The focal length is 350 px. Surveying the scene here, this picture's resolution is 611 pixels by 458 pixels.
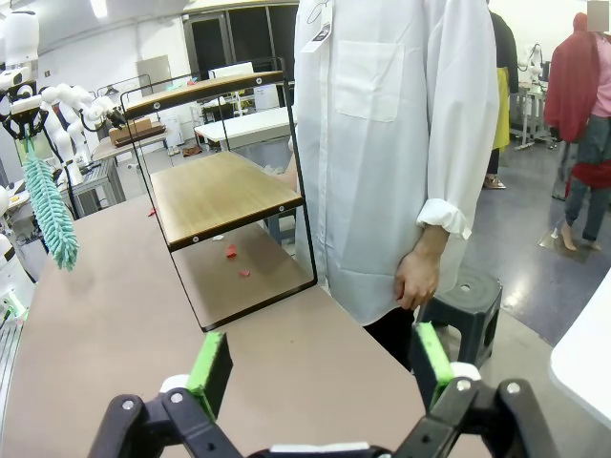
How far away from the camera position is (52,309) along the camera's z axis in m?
0.592

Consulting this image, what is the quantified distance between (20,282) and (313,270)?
925mm

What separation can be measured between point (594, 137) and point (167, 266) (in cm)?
204.4

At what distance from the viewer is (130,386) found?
41.7 centimetres

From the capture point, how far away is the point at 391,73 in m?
0.470

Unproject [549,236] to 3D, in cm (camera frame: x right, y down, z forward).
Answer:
(160.8, -0.6, 188.1)

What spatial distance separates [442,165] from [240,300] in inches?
15.49

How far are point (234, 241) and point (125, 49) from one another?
5869mm

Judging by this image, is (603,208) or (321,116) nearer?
(321,116)

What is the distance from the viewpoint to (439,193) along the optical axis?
19.96 inches

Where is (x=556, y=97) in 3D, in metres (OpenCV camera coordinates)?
(1.365, -0.761, 1.416)

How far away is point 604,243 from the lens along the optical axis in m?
1.684

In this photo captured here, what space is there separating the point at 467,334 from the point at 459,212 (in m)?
0.731

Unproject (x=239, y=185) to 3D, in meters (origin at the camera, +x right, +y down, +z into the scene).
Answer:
(-0.117, -0.090, 0.588)

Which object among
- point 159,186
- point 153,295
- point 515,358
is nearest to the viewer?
point 153,295

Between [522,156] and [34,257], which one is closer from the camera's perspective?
[34,257]

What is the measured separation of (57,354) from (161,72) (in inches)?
237.08

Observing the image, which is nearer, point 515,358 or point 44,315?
point 44,315

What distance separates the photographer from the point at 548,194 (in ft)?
7.755

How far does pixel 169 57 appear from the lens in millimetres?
5161

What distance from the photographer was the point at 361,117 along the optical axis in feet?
1.695

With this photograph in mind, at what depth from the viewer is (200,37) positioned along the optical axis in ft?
17.194

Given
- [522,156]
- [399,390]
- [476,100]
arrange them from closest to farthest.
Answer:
1. [399,390]
2. [476,100]
3. [522,156]
